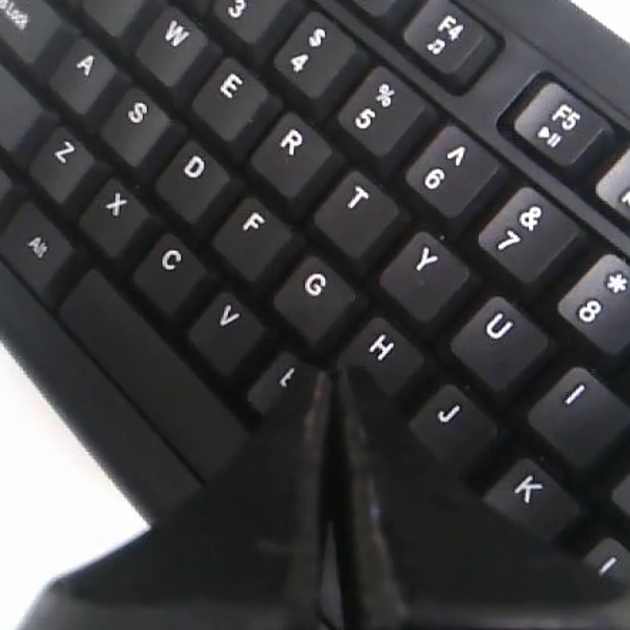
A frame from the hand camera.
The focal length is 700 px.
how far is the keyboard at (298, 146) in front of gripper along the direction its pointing ~5 cm
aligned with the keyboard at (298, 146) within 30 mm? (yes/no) No
